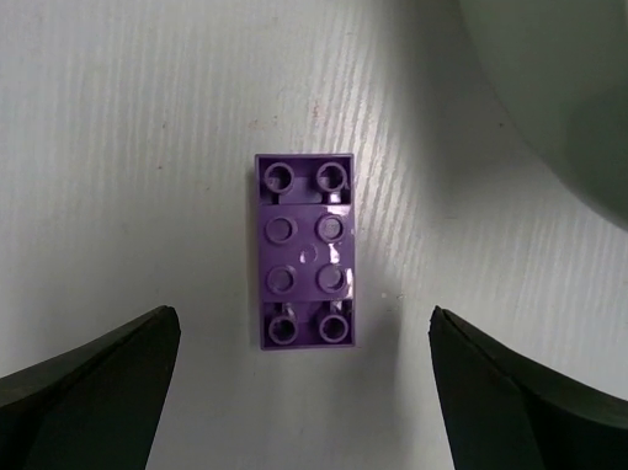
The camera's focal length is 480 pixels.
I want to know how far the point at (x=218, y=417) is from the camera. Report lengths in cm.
17.3
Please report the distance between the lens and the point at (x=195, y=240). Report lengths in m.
0.169
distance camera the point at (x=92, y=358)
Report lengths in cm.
9.9
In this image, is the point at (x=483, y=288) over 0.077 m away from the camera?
Yes.
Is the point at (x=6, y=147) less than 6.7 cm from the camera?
No.
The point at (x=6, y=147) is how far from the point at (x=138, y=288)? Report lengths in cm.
6.3
